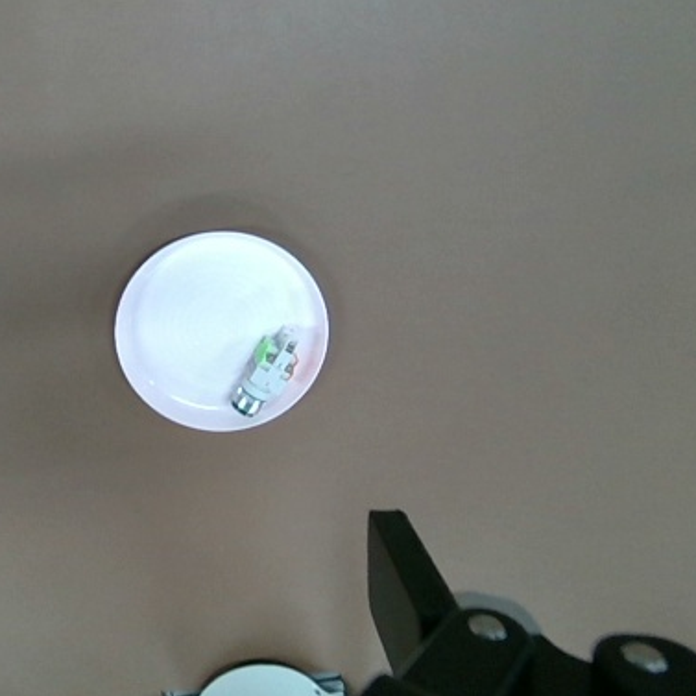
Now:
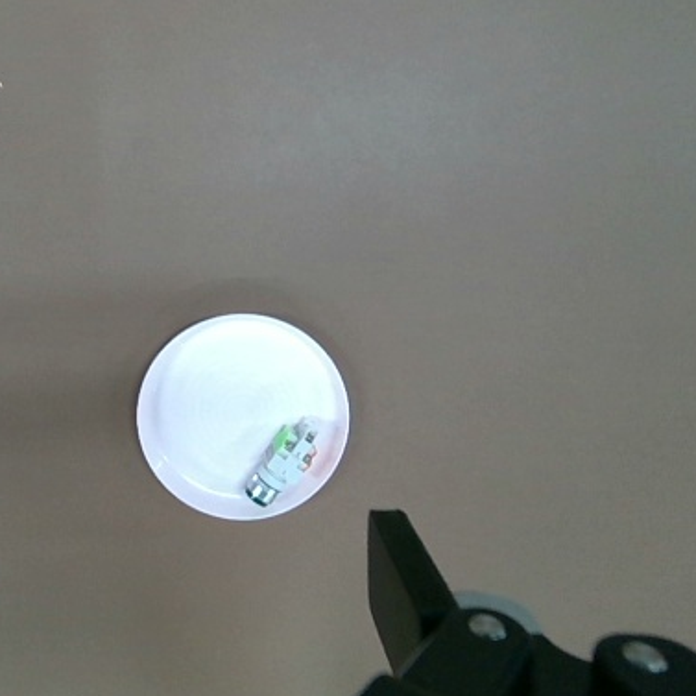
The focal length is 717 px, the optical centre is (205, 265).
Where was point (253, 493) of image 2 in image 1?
[239, 405]
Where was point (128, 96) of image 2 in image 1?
[64, 10]
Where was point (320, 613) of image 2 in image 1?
[314, 506]
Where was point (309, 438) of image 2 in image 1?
[289, 348]
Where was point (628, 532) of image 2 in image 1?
[606, 403]
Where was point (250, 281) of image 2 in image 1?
[216, 196]
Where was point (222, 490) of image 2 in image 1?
[208, 403]
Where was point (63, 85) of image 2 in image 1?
out of view
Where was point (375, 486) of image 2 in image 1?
[359, 385]
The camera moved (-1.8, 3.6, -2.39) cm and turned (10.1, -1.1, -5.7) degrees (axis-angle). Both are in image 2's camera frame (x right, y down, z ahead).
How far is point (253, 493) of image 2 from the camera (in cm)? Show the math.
In image 1: (239, 405)
Lens distortion: small
Corrected for the turn = (239, 405) rotated by (-10.1, 1.1, 5.7) degrees = (234, 546)
Shift in y = 546 - 493 = 53 px
Pixels from centre = 546 - 265 = 281 px
Depth = (focal length * move down - pixels from centre * move ahead) / shift = (717 * 3.6 - 281 * (-2.39)) / 53 = (2581.2 - (-671.59)) / 53 = 3252.79 / 53 = 61.4 cm
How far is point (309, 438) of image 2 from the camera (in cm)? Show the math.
In image 1: (289, 348)
Lens distortion: small
Corrected for the turn = (289, 348) rotated by (-10.1, 1.1, 5.7) degrees = (291, 489)
Shift in y = 489 - 438 = 51 px
Pixels from centre = 489 - 265 = 224 px
Depth = (focal length * move down - pixels from centre * move ahead) / shift = (717 * 3.6 - 224 * (-2.39)) / 51 = (2581.2 - (-535.36)) / 51 = 3116.56 / 51 = 61.1 cm
